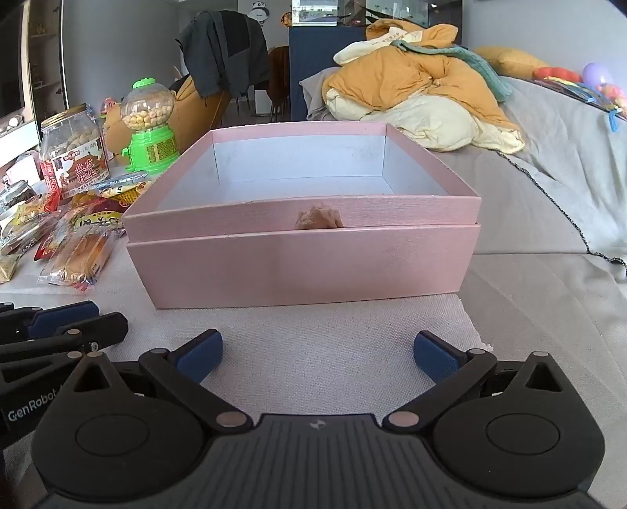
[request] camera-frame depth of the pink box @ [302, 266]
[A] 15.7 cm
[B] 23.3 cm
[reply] A
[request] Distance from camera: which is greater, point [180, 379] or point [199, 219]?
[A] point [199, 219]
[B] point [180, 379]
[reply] A
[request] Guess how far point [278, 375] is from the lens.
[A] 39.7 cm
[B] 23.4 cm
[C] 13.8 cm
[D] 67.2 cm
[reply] C
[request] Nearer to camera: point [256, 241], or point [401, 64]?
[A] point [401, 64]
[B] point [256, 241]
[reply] B
